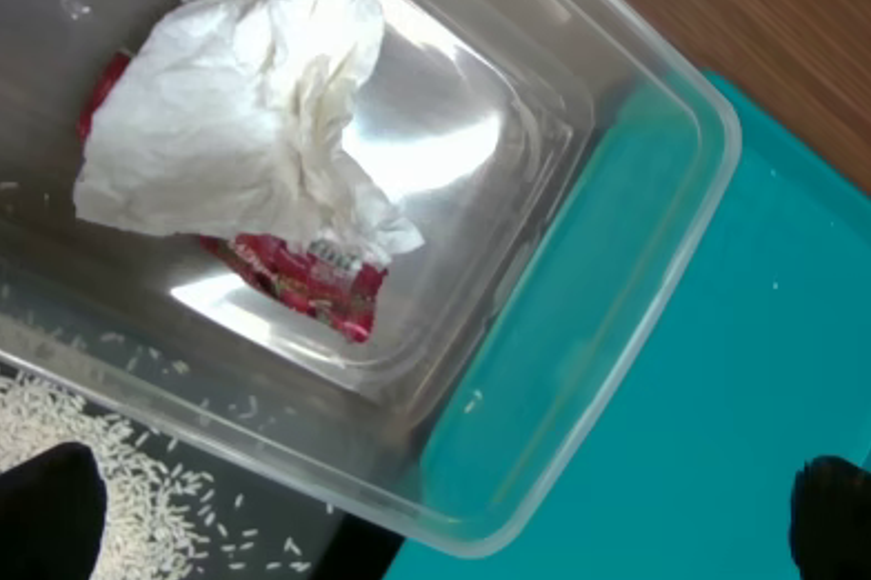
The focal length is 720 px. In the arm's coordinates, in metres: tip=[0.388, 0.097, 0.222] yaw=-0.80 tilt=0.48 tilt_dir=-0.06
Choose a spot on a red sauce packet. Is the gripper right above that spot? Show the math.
Red sauce packet: at (318, 281)
Where the gripper would land: (273, 254)
Gap right in the image ≈ 0.016 m
Gap up in the image ≈ -0.012 m
Image right, in the arm's axes = (cos(yaw), sin(yaw)) = (cos(-0.80), sin(-0.80)) = (0.697, -0.717)
Image up, in the arm's axes = (-sin(yaw), cos(yaw)) = (0.717, 0.697)
Move = gap right × image right + gap up × image up = 0.016 × (0.697, -0.717) + (-0.012) × (0.717, 0.697) = (0.003, -0.020) m
New position = tip + move = (0.388, 0.097) + (0.003, -0.020) = (0.391, 0.077) m
Distance to move = √(0.003² + (-0.020)²) = 0.02022 m
Lined up (within 0.02 m)? 0.02022 ≥ 0.02, so no
